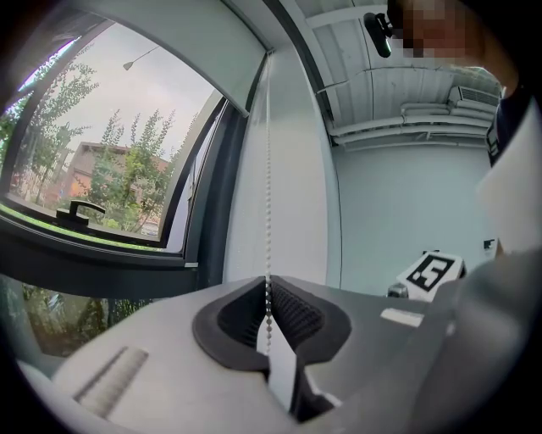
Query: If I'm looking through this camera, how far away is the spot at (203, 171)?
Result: approximately 297 millimeters
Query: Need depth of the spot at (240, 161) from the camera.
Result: approximately 352 millimeters
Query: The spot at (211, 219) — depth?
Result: approximately 289 millimeters
